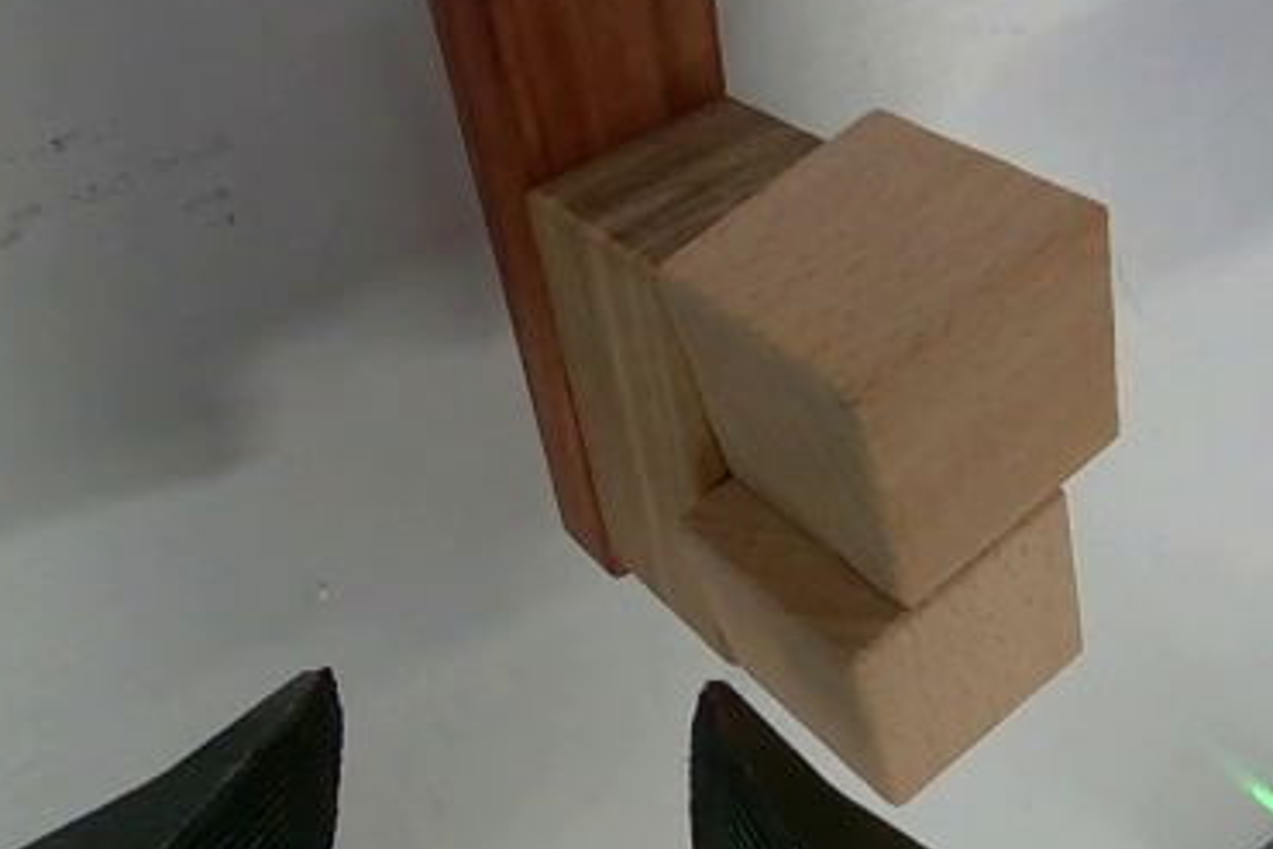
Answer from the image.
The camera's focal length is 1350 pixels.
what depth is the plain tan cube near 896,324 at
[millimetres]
115
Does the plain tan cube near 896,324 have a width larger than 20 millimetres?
Yes.
